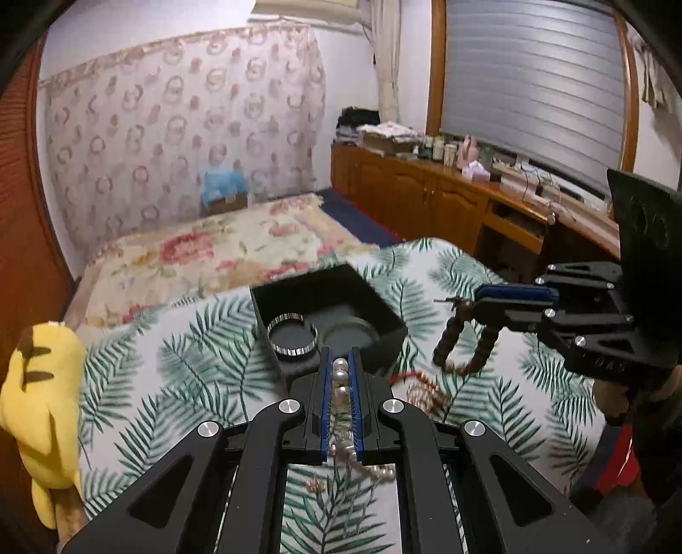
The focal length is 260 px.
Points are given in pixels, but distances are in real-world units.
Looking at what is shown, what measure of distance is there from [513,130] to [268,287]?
1805 mm

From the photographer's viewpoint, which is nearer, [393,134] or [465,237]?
[465,237]

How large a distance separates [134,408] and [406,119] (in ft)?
7.691

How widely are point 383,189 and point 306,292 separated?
1651 millimetres

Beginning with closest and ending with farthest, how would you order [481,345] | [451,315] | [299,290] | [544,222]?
[481,345] → [299,290] → [451,315] → [544,222]

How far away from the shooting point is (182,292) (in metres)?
0.772

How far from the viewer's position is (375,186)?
5.989 ft

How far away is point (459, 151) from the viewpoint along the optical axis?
139.8 centimetres

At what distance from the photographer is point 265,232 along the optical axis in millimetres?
1137

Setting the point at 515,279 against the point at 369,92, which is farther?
the point at 369,92

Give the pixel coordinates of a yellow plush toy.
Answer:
[41, 405]

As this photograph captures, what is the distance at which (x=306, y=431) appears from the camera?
73 mm

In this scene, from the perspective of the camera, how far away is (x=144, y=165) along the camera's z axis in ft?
4.390

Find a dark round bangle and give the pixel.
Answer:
(351, 336)

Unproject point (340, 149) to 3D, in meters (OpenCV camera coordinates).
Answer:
(0.002, -1.198, 2.015)

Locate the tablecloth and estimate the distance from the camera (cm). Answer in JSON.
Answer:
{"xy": [171, 384], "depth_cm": 23.5}

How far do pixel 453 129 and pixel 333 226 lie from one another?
4.279 ft

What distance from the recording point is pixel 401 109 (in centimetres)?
177.8

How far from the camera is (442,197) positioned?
1.375 meters

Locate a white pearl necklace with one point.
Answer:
[340,379]

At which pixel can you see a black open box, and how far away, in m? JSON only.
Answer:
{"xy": [357, 301], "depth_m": 0.328}

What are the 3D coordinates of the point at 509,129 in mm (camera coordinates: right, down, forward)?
(1094, -1043, 1199)

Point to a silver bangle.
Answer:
(293, 337)
